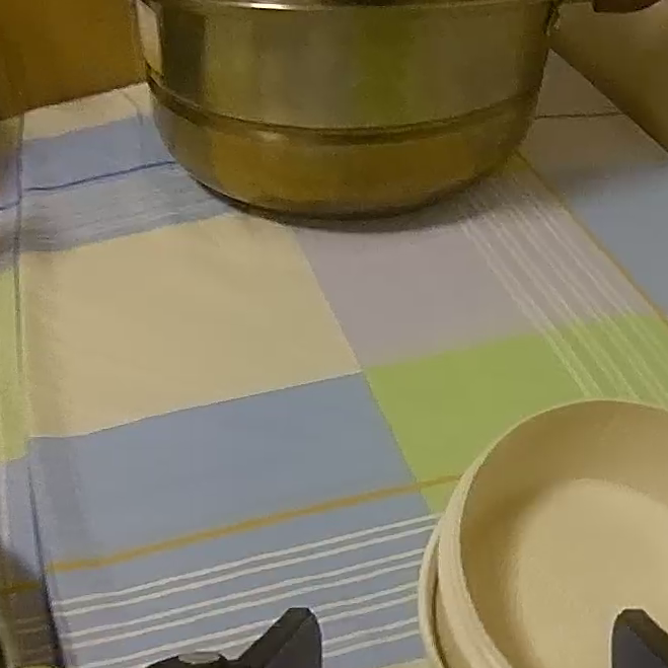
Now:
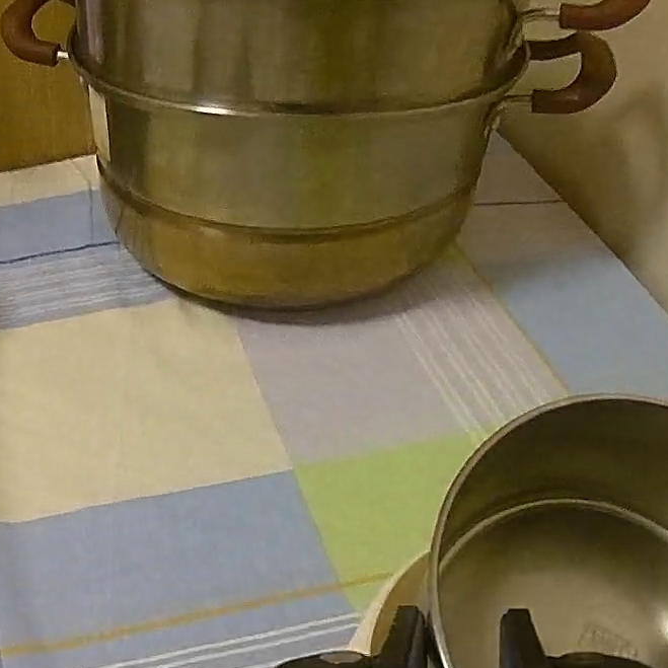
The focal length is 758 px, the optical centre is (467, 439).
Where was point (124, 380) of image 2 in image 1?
[182, 292]
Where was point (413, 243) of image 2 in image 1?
[478, 145]
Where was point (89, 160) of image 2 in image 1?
[139, 87]
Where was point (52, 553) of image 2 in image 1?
[109, 466]
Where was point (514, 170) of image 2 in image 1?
[573, 84]
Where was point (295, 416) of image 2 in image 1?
[362, 319]
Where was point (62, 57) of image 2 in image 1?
out of view
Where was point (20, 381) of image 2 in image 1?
[74, 299]
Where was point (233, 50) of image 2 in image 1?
out of view
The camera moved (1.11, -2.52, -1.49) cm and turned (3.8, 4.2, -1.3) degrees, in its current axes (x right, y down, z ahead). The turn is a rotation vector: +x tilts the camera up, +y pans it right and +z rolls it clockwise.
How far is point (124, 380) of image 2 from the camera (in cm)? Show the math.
Same point in image 1: (182, 292)
Lens distortion: too large to triangulate
Depth by eye ≈ 39.2 cm
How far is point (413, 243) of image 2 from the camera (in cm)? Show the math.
Same point in image 1: (478, 145)
Lens distortion: too large to triangulate
Depth by eye ≈ 43.5 cm
